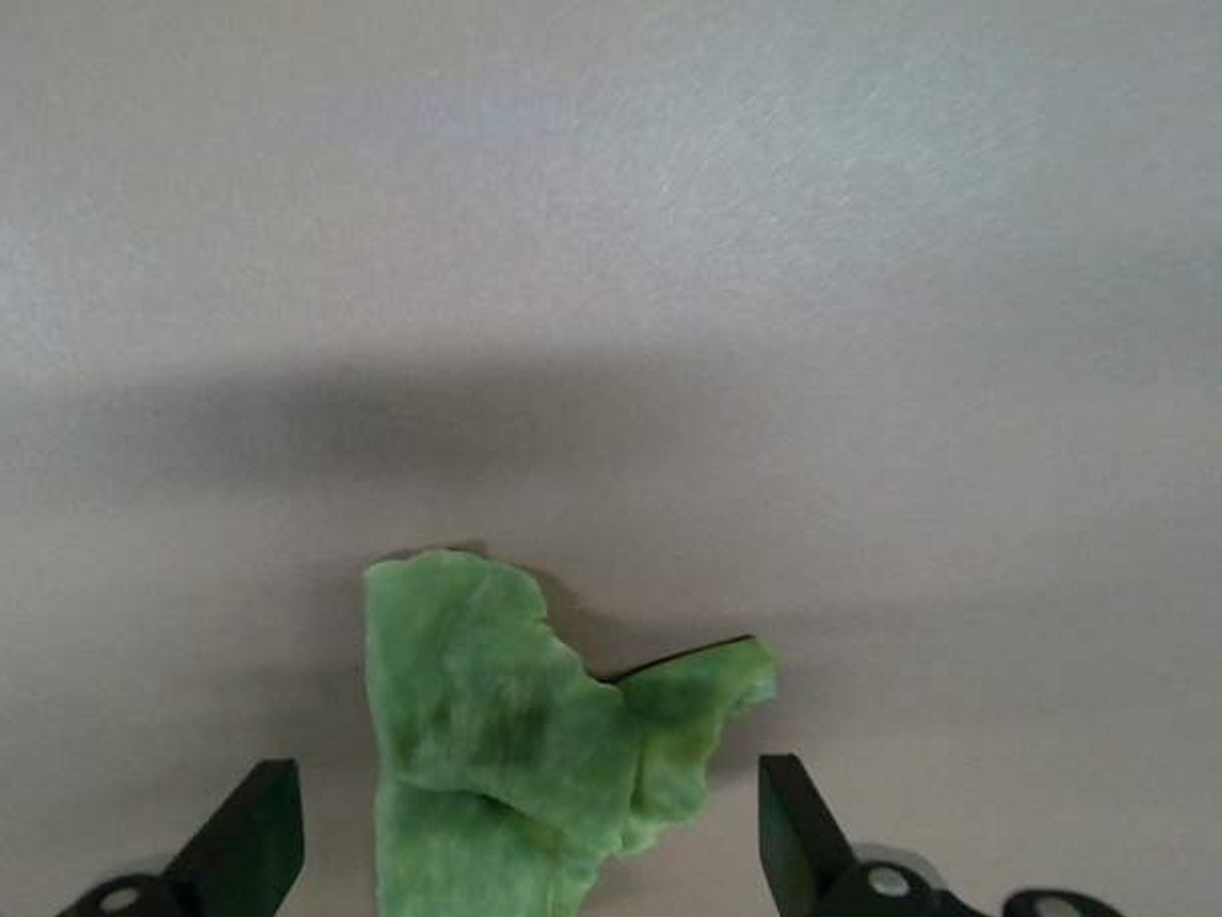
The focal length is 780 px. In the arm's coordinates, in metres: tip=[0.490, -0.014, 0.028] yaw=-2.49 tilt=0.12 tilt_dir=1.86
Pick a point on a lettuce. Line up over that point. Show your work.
Lettuce: pixel (519, 775)
Going straight down, the gripper lands at: (543, 699)
Error right in the image ≈ -0.007 m
Error up in the image ≈ -0.019 m
Image right, in the arm's axes = (cos(yaw), sin(yaw)) = (cos(-2.49), sin(-2.49)) = (-0.795, -0.606)
Image up, in the arm's axes = (-sin(yaw), cos(yaw)) = (0.606, -0.795)
Move = error right * image right + error up * image up = -0.007 * (-0.795, -0.606) + (-0.019) * (0.606, -0.795) = (-0.006, 0.019) m
Goal = tip + move = (0.490, -0.014) + (-0.006, 0.019) = (0.484, 0.005) m
Distance to move = sqrt((-0.006)^2 + 0.019^2) = 0.01992 m
Lined up before the move (within 0.02 m)? 0.01992 < 0.02, so yes
